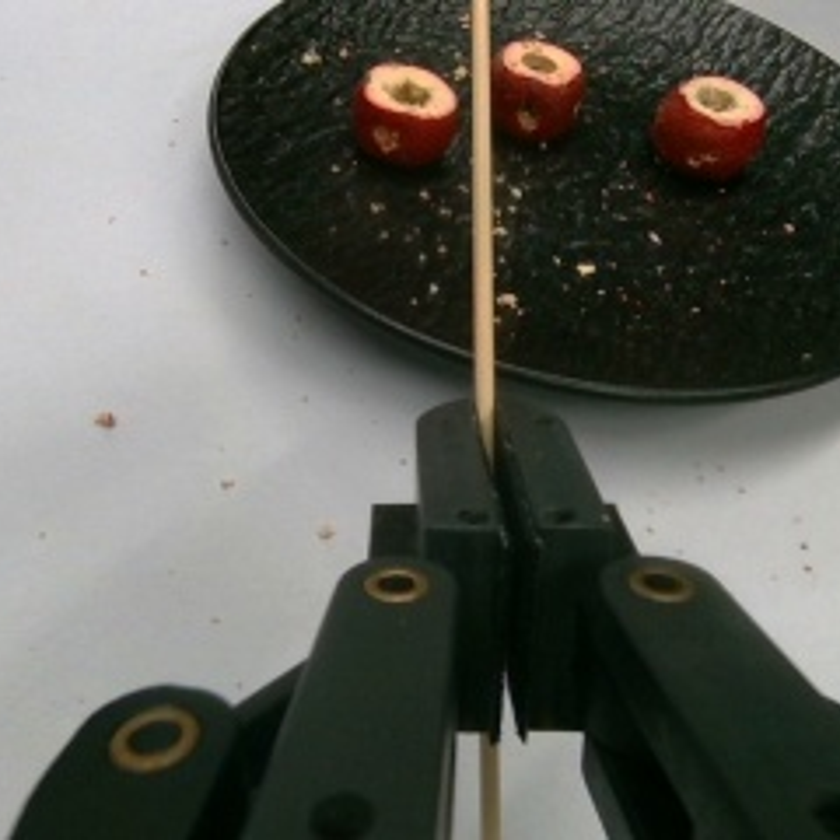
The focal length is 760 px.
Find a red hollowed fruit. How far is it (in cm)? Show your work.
Position in the image: (708, 131)
Endpoints: (661, 103), (758, 151)
Apparent size = sqrt((758 - 661)^2 + (151 - 103)^2) = 108 px
Physical size: about 3.1 cm
Distance = focal length * physical size / apparent size = 760 * 3.1 / 108 = 21.8 cm
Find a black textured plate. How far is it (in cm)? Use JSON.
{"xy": [691, 292], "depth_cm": 19.5}
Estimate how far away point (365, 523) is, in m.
0.159
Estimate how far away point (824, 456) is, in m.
0.181
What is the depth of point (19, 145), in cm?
22.4
